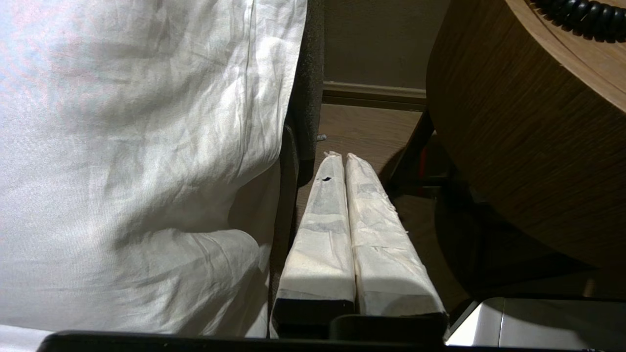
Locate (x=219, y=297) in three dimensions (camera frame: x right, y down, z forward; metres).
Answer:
(-0.059, 0.072, 0.198)

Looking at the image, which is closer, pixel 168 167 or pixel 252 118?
pixel 168 167

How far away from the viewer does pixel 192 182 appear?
16.6 centimetres

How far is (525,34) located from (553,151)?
0.08 metres

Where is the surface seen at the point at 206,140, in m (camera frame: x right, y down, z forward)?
(-0.061, -0.023, 0.180)

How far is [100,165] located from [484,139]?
0.904ft

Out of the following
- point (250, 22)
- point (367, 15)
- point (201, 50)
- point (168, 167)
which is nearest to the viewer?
point (168, 167)

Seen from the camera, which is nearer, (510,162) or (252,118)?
(252,118)

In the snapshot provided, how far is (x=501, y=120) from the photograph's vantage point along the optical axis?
247mm

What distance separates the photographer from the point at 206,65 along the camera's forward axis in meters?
0.19

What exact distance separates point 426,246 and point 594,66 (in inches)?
22.23

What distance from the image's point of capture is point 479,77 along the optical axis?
0.26 meters

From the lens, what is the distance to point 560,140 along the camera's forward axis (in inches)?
8.36

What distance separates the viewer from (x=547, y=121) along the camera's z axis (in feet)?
0.70

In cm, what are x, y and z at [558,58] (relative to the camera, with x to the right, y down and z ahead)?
(14.5, -7.3, 19.0)

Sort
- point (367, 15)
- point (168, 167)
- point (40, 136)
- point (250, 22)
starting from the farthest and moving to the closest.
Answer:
point (367, 15) → point (250, 22) → point (168, 167) → point (40, 136)

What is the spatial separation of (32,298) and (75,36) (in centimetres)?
10.8

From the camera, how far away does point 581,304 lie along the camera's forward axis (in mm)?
430

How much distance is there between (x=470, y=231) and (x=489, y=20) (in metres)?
0.58

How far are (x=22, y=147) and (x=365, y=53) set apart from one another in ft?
2.31

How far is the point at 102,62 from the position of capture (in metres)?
0.14

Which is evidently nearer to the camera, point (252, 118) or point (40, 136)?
point (40, 136)

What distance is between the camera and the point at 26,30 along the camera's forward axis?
12.2 cm
